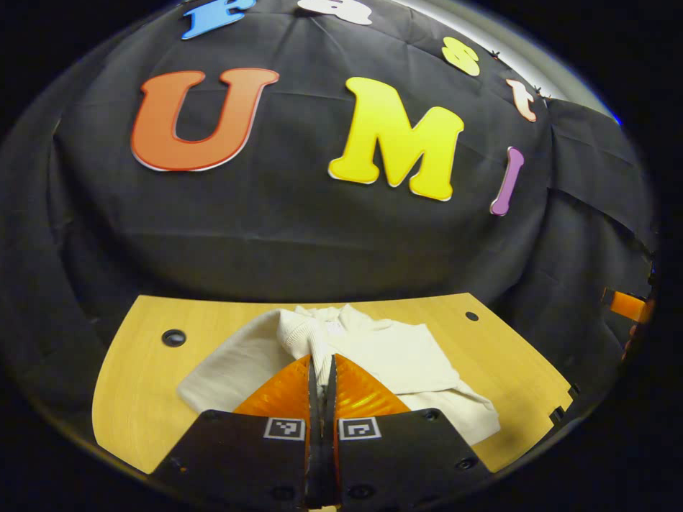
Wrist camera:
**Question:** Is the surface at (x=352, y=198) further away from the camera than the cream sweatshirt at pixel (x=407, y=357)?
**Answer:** yes

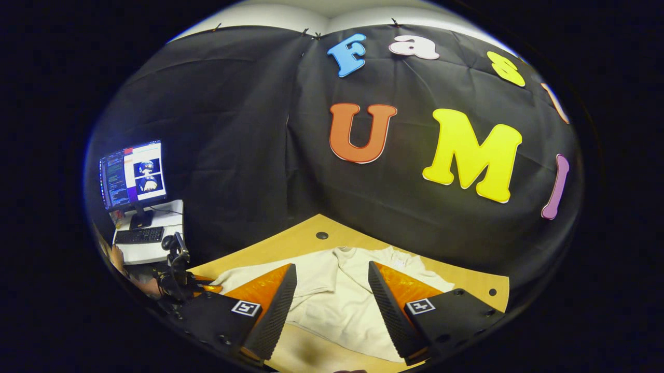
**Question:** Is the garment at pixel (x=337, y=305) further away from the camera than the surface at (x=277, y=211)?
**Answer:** no

